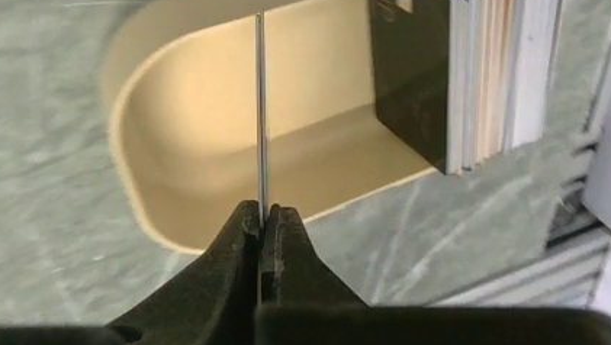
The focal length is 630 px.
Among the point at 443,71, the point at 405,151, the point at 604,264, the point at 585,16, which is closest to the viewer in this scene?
the point at 443,71

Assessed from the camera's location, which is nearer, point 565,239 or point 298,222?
point 298,222

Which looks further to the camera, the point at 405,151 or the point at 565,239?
the point at 565,239

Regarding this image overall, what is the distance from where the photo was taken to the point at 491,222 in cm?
41.4

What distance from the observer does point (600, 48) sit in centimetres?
35.8

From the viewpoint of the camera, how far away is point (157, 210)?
25.1 centimetres

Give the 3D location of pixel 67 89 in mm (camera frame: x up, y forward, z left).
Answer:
(32, 236, 91)

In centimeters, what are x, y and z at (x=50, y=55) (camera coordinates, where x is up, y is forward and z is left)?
(4.3, 22.6, 9.3)

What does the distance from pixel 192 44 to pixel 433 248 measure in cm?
22.5

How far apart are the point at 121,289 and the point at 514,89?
20.4 centimetres

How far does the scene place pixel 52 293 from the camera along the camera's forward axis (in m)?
0.292

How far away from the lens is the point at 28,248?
0.892ft

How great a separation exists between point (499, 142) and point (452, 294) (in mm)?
206

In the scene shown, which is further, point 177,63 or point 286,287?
point 177,63

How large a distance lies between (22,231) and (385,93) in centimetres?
16.7

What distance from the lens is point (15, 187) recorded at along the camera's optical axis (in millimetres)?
252

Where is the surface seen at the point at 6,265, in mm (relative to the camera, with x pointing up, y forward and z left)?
(-40, 273, 130)

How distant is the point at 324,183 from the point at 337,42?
0.062 m

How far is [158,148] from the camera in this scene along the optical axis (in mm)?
264

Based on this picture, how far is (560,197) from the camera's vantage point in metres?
0.451

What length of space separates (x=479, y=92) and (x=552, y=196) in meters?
0.215

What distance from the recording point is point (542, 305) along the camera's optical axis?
0.512 metres

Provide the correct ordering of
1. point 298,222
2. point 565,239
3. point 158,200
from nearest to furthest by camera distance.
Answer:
point 298,222
point 158,200
point 565,239
